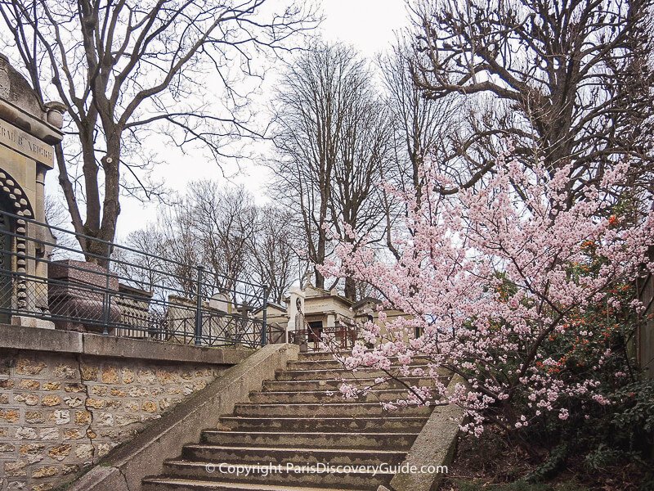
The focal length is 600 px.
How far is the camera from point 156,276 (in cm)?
3356

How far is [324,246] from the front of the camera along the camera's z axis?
24438mm

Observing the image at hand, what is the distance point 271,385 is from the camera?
8.84 meters

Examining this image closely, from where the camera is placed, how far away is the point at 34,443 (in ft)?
19.4

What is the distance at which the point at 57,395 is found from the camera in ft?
20.2

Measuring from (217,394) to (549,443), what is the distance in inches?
166

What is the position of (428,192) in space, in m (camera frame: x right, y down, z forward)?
(1.17, -0.60, 6.84)

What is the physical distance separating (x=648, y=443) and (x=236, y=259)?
86.9 feet

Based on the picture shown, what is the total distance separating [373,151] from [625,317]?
1800cm

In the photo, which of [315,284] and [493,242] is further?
[315,284]

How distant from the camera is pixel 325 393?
810 cm

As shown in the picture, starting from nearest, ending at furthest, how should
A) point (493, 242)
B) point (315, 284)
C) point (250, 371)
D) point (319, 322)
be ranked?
point (493, 242)
point (250, 371)
point (319, 322)
point (315, 284)

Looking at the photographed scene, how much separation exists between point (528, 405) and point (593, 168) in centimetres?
734

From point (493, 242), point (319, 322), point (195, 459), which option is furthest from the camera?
point (319, 322)

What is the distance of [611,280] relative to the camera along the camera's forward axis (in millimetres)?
5781

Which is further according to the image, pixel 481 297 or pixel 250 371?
pixel 250 371

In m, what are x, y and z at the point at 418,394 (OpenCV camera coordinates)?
(0.99, 1.62, 6.49)

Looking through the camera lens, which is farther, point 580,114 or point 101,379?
point 580,114

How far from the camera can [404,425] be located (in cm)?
695

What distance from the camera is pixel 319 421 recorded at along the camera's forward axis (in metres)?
7.39

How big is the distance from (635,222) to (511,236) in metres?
1.97

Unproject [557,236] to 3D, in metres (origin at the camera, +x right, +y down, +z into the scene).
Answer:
(2.27, -0.08, 5.88)

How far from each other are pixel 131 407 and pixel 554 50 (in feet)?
31.6
